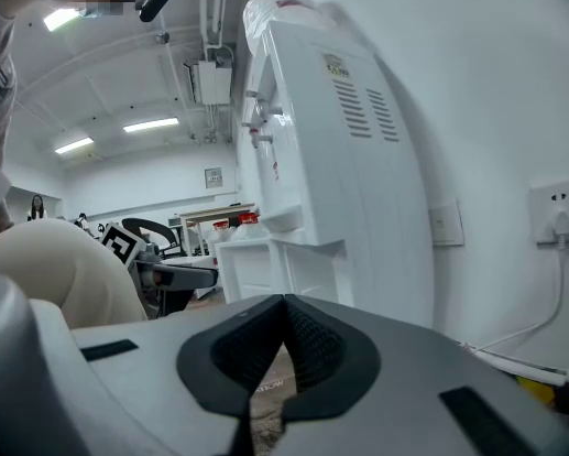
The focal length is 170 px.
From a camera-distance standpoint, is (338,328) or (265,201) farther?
(265,201)

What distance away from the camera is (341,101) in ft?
0.728

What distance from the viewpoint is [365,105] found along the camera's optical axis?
23.9cm

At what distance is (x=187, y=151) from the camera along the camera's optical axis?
387.8 cm

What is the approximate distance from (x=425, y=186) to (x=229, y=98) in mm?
3442

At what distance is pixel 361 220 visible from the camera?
22.3cm

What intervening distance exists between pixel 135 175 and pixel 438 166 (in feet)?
18.209

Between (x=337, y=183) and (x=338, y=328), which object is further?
(x=337, y=183)

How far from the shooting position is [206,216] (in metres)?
2.093

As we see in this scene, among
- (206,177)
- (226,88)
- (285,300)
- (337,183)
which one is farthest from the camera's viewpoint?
(206,177)

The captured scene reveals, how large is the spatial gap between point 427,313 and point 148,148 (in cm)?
573.0

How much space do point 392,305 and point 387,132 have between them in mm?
311

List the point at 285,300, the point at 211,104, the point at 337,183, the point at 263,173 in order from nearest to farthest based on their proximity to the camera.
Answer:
1. the point at 285,300
2. the point at 337,183
3. the point at 263,173
4. the point at 211,104

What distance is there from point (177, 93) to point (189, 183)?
2207 mm

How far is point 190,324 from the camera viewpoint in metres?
0.066

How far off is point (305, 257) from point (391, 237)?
0.871 ft

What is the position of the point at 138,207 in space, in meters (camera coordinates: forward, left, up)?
(3.562, 3.870, 0.451)

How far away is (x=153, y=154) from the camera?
3.595m

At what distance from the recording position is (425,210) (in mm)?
277

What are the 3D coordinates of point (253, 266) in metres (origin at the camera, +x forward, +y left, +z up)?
(0.594, 0.111, -0.138)

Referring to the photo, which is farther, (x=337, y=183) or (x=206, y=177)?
(x=206, y=177)

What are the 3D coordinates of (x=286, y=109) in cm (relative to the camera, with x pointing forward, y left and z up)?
(20.4, -0.3, 16.8)

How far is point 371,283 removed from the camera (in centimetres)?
22.7
